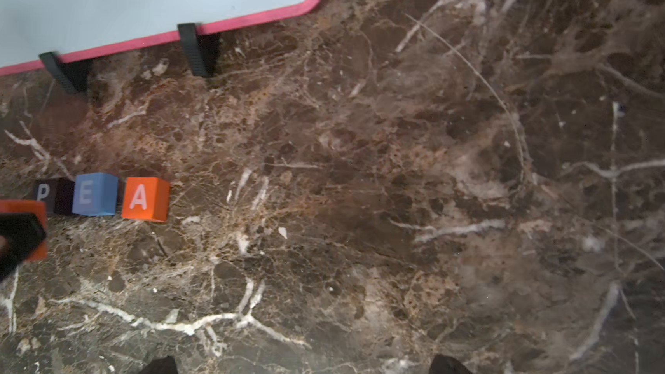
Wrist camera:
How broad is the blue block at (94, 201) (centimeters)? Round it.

Probably around 3 centimeters.

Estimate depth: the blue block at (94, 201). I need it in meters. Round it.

That's 0.21 meters.

